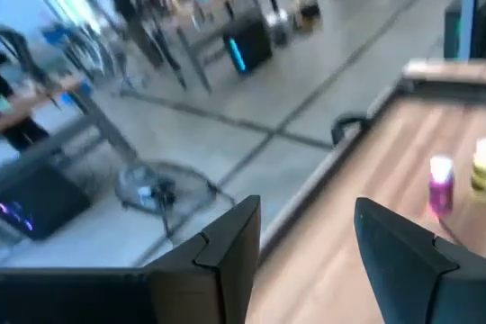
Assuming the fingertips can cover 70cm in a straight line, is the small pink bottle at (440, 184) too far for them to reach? No.
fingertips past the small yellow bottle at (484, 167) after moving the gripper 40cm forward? Yes.
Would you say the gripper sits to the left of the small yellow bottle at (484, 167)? Yes.
